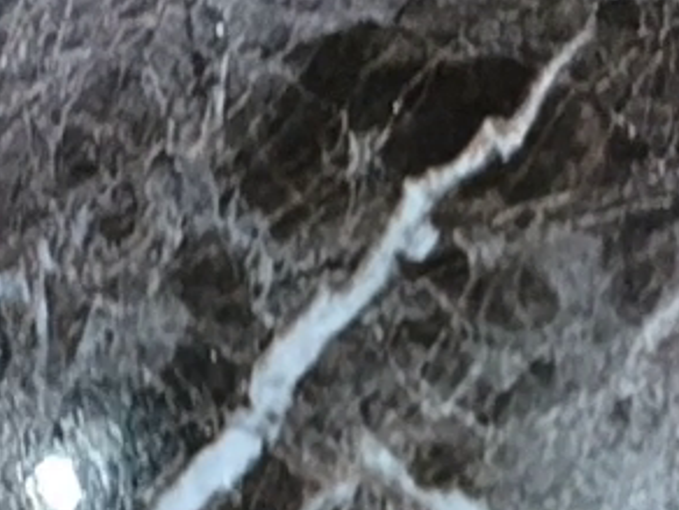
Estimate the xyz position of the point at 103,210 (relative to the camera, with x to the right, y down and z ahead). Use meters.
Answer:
(-0.031, -0.006, 0.102)

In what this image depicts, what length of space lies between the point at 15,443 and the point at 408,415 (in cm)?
5.2

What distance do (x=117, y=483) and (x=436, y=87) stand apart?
0.065 m

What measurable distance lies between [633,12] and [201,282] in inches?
2.69

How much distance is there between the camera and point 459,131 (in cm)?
10.1

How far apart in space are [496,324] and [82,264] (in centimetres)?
5.4

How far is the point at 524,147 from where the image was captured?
0.100 meters

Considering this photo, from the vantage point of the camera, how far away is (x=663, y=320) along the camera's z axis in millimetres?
96

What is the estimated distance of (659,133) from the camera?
0.327 feet

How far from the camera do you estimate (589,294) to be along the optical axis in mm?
97

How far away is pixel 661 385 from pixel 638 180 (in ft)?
0.088

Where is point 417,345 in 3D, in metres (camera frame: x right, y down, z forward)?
(0.010, 0.011, 0.098)

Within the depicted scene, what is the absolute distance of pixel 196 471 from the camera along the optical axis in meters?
0.097

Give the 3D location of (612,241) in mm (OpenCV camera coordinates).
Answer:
(35, -2, 98)

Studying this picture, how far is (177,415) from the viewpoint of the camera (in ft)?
0.321

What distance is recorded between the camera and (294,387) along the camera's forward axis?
98mm

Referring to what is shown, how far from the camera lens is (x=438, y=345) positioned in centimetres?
9.7
